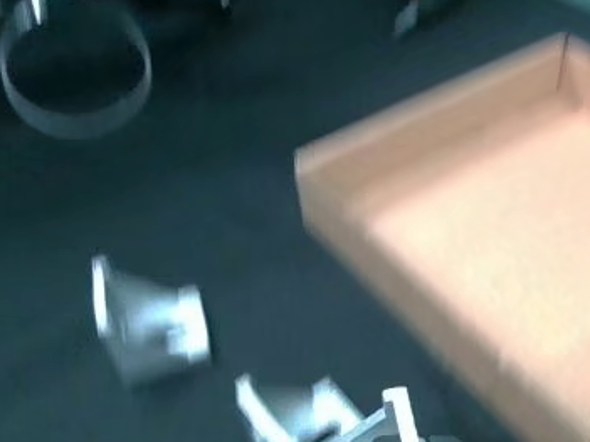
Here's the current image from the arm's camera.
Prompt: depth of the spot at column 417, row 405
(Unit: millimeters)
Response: That's 275 mm.

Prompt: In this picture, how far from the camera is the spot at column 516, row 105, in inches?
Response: About 16.2 in from the camera.

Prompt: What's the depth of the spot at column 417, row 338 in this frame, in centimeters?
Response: 29.8 cm or so.

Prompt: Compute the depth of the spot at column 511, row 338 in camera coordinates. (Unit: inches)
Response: The camera is 11.5 in from the spot at column 511, row 338.

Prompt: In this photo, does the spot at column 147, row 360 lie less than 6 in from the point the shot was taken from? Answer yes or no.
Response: no

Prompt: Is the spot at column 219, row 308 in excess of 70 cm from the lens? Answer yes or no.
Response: no

